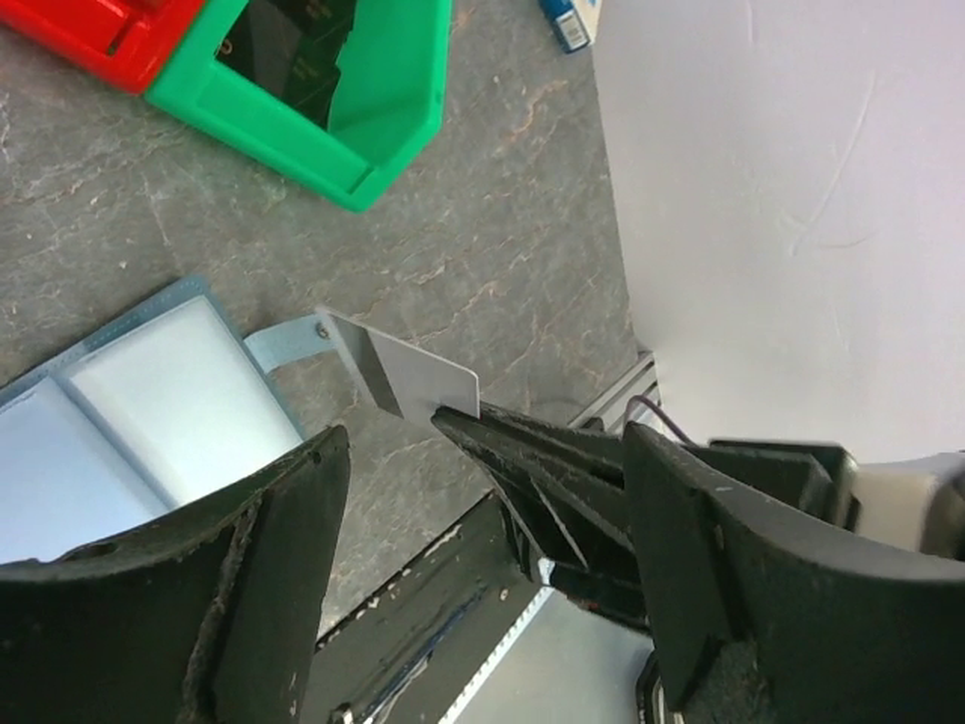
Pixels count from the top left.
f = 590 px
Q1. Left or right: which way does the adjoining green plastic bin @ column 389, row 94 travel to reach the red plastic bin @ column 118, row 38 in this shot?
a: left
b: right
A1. a

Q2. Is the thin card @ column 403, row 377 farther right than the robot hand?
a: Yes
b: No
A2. b

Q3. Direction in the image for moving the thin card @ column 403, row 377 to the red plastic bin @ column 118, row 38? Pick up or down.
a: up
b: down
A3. a

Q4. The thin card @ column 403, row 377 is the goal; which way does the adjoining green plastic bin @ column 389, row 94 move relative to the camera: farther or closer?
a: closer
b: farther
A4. a

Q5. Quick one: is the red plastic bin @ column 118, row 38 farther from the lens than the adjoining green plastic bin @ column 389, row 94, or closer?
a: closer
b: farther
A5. a

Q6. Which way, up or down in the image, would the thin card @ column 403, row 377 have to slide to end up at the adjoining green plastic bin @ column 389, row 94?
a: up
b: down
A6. a

